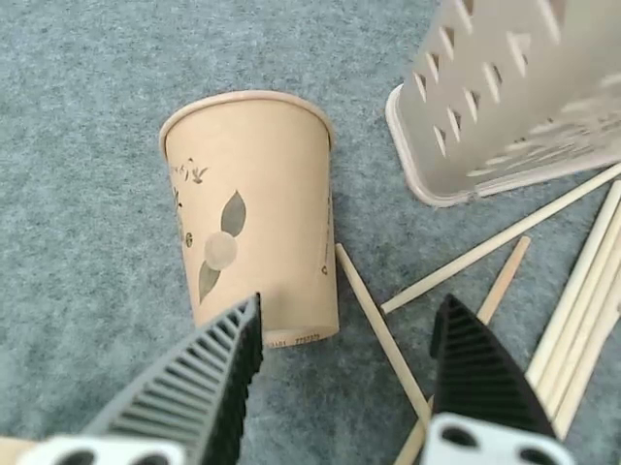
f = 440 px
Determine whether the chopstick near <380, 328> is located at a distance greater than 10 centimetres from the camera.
Yes.
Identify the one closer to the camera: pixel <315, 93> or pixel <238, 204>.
pixel <238, 204>
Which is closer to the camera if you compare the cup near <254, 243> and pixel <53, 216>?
cup near <254, 243>
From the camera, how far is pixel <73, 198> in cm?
20.7
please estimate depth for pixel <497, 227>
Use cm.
21.3
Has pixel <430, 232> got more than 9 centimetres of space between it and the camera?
Yes.
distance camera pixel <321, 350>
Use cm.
19.0
